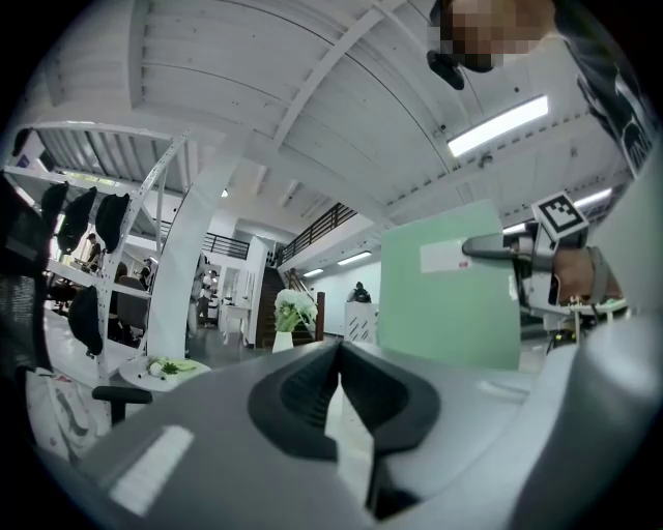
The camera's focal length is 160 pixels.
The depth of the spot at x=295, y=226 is 736.5 centimeters.
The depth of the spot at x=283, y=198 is 614.8 centimeters.
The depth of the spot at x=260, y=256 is 300.9 centimeters.
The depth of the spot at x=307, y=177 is 175.6 centimeters.
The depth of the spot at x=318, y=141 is 152.1 centimeters.
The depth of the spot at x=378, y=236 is 352.8 centimeters.
